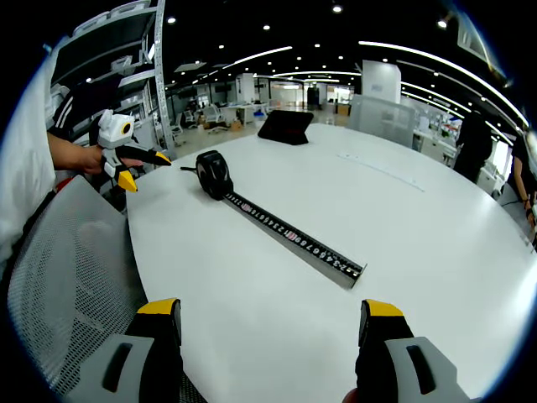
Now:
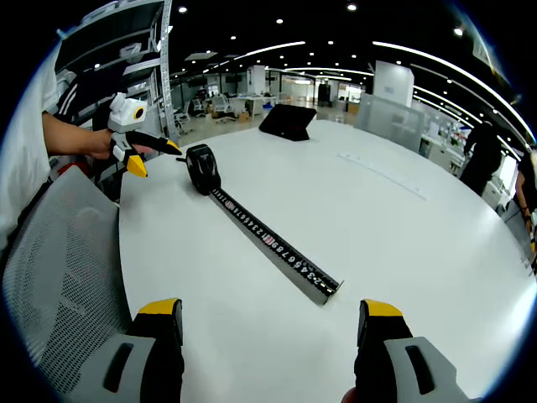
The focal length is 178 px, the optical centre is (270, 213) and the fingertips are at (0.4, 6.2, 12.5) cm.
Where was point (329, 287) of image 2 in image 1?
[354, 271]
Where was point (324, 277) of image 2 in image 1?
[348, 263]
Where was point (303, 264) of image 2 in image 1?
[327, 253]
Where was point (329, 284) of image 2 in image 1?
[354, 268]
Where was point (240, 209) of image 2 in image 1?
[258, 210]
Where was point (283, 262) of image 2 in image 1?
[308, 254]
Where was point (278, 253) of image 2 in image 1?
[303, 247]
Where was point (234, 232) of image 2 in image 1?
[254, 232]
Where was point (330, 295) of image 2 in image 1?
[356, 278]
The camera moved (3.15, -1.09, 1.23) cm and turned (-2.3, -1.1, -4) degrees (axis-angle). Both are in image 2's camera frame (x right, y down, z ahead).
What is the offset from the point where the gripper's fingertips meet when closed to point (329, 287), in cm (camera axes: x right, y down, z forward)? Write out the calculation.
In image 1: (354, 271)
Lens distortion: too large to triangulate
Depth ≈ 16.1 cm
Right of the camera ≈ 5.8 cm
Down from the camera ≈ 7.4 cm
Offset = (right, down, depth) - fingertips = (5.8, 7.4, 16.1) - (0.4, 6.2, 12.5) = (5.4, 1.2, 3.6) cm
Is that point where the fingertips would close? no
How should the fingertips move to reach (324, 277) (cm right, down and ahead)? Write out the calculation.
In image 1: (348, 263)
Lens distortion: too large to triangulate
Depth ≈ 17.1 cm
Right of the camera ≈ 5.6 cm
Down from the camera ≈ 6.6 cm
Offset = (right, down, depth) - fingertips = (5.6, 6.6, 17.1) - (0.4, 6.2, 12.5) = (5.2, 0.4, 4.6) cm
Is that point where the fingertips would close? no
